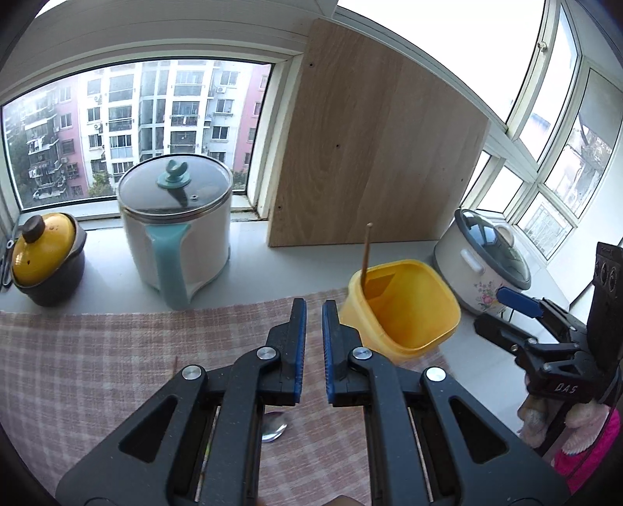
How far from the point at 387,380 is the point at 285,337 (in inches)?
1.70

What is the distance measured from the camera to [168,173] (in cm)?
26.2

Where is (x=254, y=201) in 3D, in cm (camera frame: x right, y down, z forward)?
(-12.6, -9.4, 49.9)

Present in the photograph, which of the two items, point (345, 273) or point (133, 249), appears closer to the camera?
point (133, 249)

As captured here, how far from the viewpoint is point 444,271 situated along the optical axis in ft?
1.64

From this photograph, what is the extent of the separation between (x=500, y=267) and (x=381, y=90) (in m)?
0.41

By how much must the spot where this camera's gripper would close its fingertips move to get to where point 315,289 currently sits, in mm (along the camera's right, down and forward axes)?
(6, 42, 282)

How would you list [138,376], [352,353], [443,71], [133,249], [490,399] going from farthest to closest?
1. [443,71]
2. [490,399]
3. [133,249]
4. [138,376]
5. [352,353]

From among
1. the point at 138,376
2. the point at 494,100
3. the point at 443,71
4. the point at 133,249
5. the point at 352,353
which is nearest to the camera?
the point at 352,353

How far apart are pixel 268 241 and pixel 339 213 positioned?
0.15m

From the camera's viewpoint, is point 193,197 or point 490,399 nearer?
point 193,197

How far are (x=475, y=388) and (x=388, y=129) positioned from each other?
53.0cm

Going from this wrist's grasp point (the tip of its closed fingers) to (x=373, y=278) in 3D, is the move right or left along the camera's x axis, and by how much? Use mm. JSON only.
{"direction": "right", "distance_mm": 77}

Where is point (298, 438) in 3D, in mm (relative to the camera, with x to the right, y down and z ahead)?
(-17, 237, 224)

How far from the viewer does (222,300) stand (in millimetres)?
341

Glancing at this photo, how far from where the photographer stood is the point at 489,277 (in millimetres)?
397

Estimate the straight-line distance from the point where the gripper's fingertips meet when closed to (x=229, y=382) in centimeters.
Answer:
7.3

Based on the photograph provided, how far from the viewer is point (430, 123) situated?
413mm

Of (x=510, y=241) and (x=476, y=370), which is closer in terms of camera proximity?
(x=476, y=370)

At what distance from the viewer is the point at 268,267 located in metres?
0.42

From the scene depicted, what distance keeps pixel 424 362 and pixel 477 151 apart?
1.843 ft

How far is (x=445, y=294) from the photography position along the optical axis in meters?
0.28

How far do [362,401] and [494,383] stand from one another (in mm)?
528

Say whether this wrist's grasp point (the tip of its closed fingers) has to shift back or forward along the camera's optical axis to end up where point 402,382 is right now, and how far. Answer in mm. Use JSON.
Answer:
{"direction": "back", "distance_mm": 63}

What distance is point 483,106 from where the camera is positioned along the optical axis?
540 millimetres

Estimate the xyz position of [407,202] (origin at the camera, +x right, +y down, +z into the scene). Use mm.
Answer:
(223, -101, 529)

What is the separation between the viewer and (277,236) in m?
0.45
